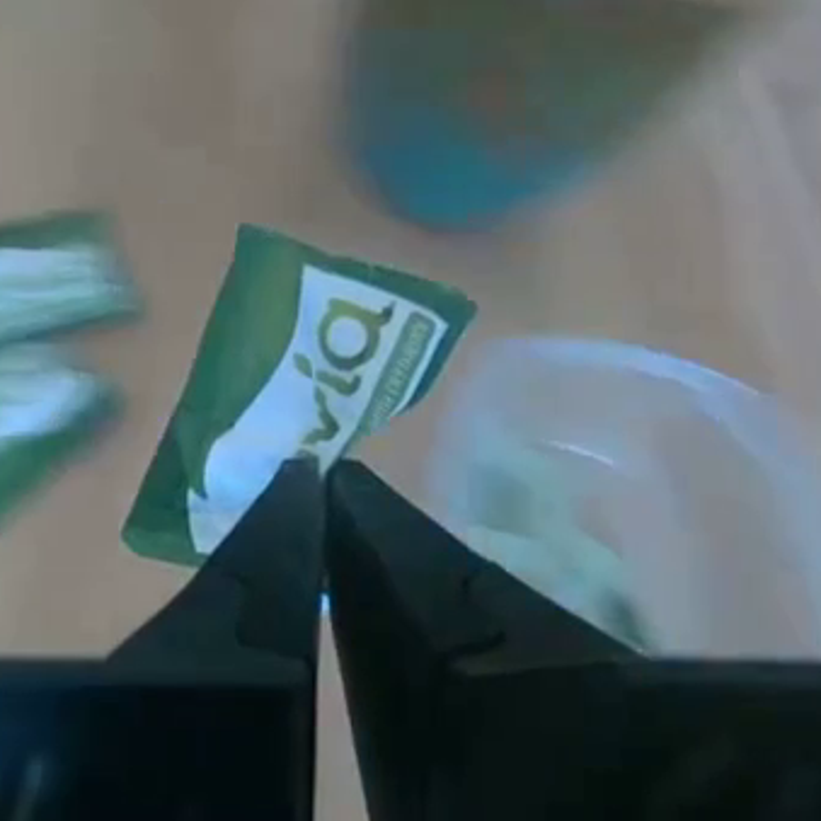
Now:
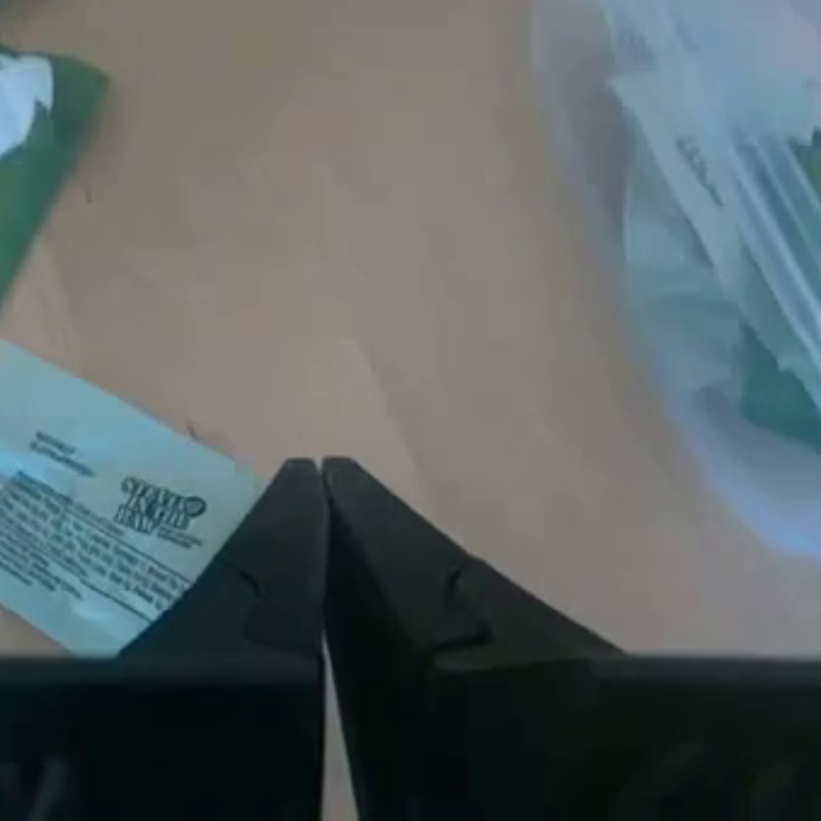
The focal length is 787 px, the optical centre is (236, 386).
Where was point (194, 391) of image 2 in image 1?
[80, 626]
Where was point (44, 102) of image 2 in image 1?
[71, 405]
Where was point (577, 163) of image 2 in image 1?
hidden
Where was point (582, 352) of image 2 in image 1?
hidden
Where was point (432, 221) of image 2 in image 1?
hidden
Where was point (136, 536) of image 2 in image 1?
hidden
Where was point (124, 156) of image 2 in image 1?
[105, 455]
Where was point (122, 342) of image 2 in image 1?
[49, 578]
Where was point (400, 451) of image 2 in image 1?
hidden
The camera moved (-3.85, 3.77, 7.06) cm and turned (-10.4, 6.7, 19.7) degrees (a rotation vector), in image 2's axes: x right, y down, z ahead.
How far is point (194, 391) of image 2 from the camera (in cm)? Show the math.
In image 1: (80, 626)
Lens distortion: small
Corrected for the turn = (80, 626) rotated by (10.4, -6.7, -19.7) degrees = (58, 536)
Shift in y = 536 - 391 = 145 px
Pixels from centre = 536 - 386 = 150 px
Depth = (focal length * move down - pixels from centre * move ahead) / shift = (787 * 3.77 - 150 * 7.06) / 145 = (2966.99 - 1059) / 145 = 1907.99 / 145 = 13.2 cm
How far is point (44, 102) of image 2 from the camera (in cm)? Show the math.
In image 1: (71, 405)
Lens distortion: small
Corrected for the turn = (71, 405) rotated by (10.4, -6.7, -19.7) degrees = (-36, 335)
Shift in y = 335 - 102 = 233 px
Pixels from centre = 335 - 386 = -51 px
Depth = (focal length * move down - pixels from centre * move ahead) / shift = (787 * 3.77 - (-51) * 7.06) / 233 = (2966.99 - (-360.06)) / 233 = 3327.05 / 233 = 14.3 cm
